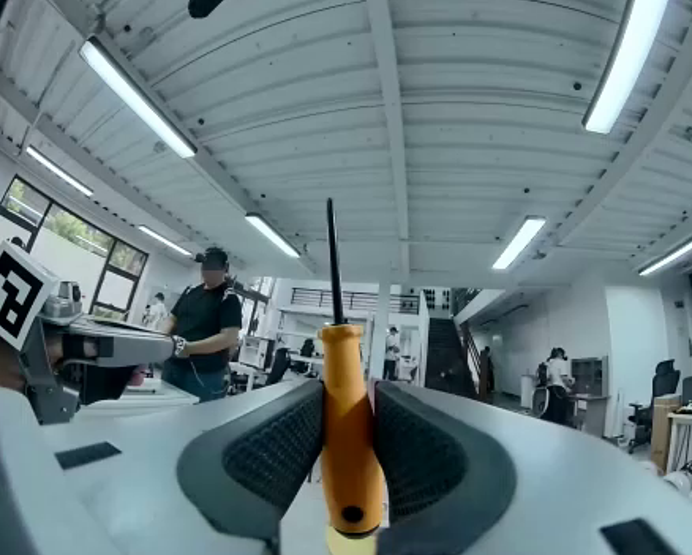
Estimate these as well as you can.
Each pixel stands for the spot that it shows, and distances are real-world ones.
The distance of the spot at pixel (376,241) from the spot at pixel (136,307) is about 5.80 m.
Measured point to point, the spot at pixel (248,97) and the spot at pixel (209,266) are 1.37 m apart.
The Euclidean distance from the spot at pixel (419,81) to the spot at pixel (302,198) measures 1.95 m.
